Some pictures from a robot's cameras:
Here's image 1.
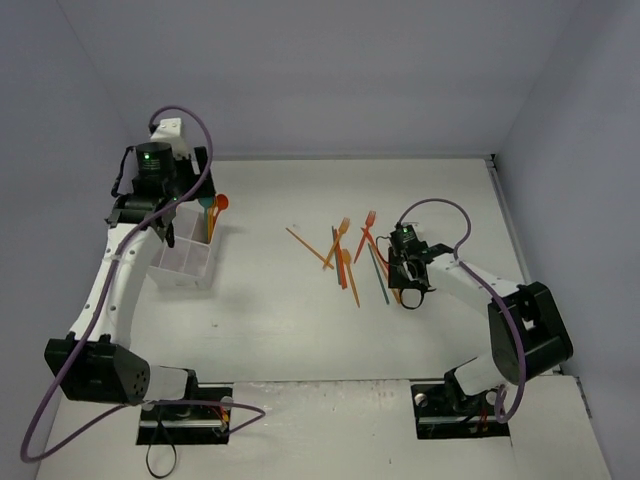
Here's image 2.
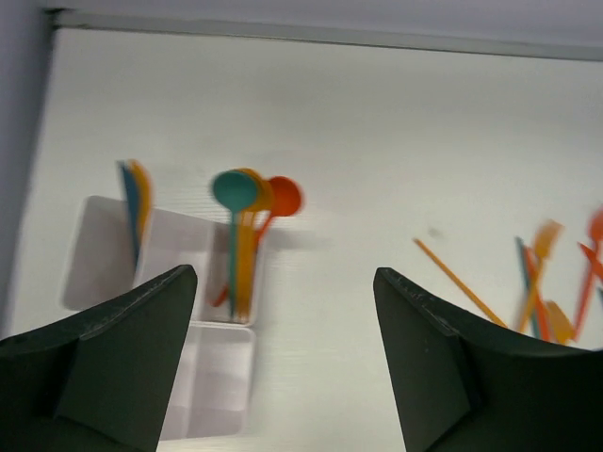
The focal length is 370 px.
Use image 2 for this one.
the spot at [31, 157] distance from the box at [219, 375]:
36.1 centimeters
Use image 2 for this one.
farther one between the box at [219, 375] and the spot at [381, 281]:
the box at [219, 375]
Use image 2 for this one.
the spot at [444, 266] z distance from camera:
43.9 centimeters
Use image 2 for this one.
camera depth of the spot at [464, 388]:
7.0 centimeters
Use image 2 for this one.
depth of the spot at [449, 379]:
7.6 centimeters
